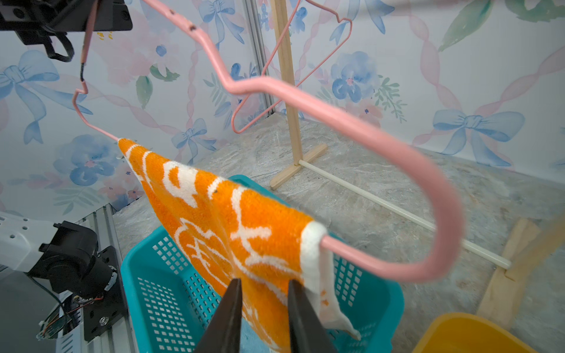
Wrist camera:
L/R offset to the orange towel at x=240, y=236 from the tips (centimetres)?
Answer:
left: 1.7
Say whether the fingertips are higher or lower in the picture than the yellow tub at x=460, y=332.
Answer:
higher
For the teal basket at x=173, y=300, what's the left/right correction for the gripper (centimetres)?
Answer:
left: 17.4
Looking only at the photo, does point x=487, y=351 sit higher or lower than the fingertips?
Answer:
lower
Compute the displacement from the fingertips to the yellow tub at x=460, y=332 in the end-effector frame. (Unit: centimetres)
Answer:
right: 22.7, down: 17.5, forward: 7.4
